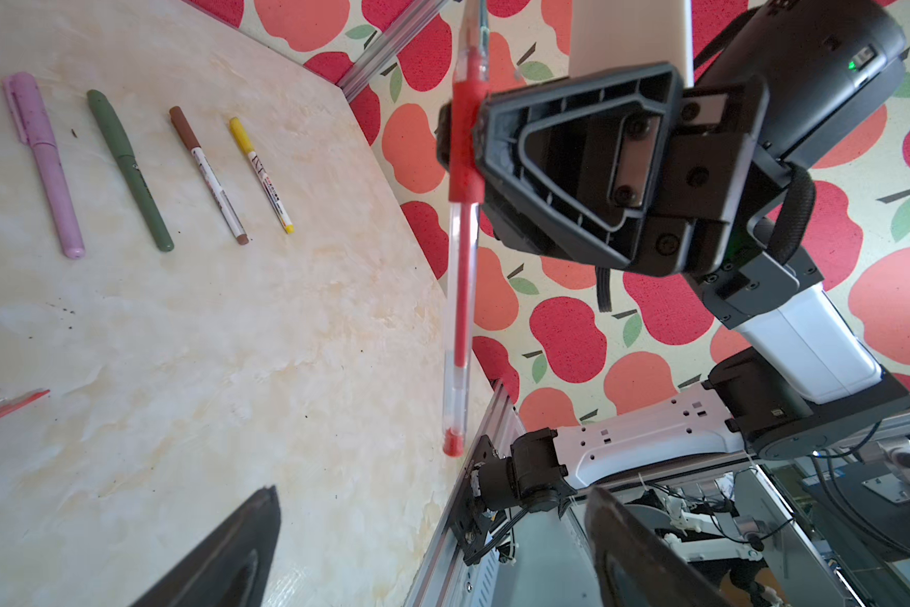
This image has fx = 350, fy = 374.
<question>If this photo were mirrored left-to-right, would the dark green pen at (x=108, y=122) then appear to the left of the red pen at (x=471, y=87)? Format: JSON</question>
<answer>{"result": "no"}</answer>
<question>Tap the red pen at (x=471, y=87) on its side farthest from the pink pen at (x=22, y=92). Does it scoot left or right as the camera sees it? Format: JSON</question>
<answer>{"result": "left"}</answer>
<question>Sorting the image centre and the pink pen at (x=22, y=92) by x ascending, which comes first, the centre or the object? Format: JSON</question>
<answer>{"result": "the object"}</answer>
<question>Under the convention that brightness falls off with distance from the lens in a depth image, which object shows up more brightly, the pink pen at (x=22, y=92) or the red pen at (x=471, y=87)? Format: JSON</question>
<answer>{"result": "the red pen"}</answer>
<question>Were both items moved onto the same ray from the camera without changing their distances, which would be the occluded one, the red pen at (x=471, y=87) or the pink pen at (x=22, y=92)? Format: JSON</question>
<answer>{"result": "the pink pen"}</answer>
